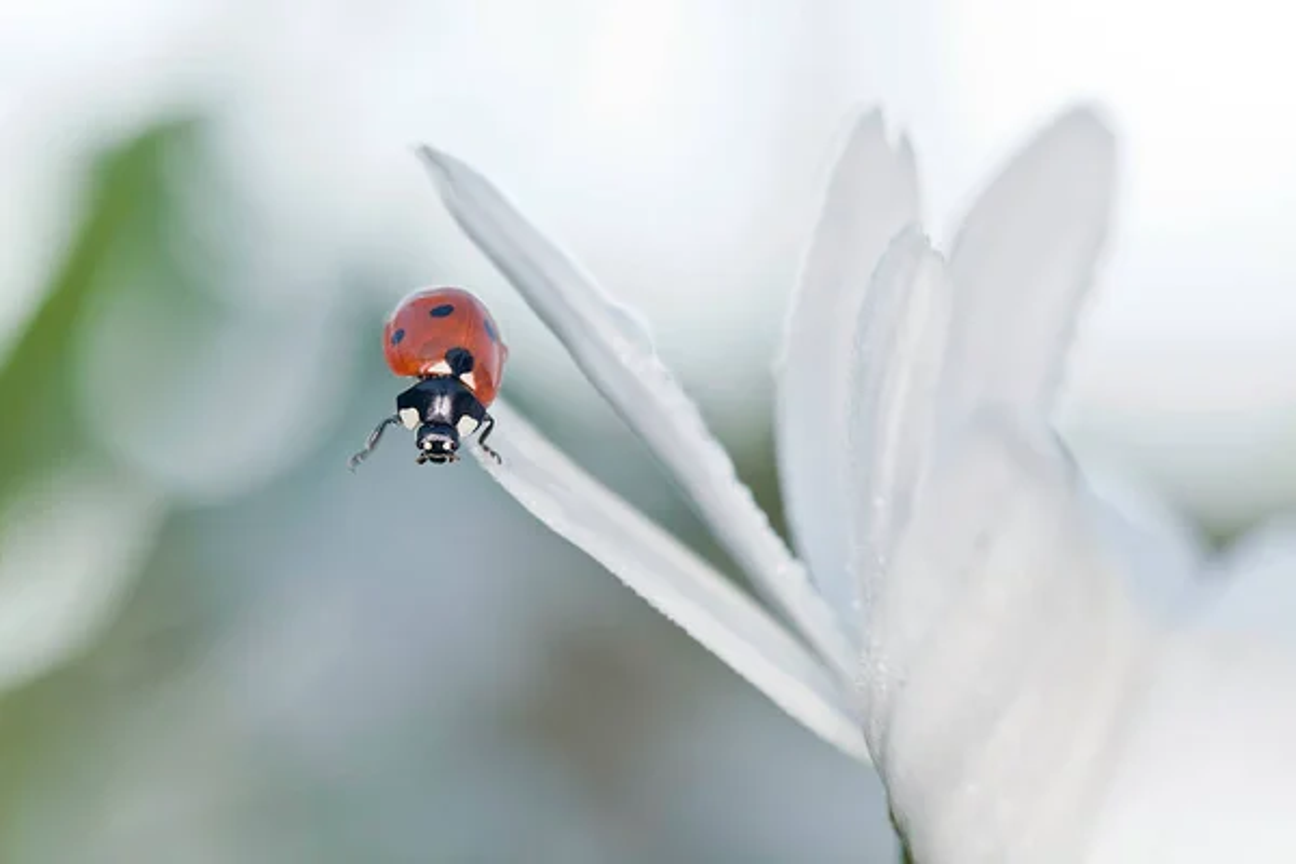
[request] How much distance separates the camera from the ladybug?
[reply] Somewhere near 10.7 cm.
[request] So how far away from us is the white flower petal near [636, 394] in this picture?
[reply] Roughly 9.3 cm from the viewpoint.
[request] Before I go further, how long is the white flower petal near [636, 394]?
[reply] Looks like 2.3 cm.
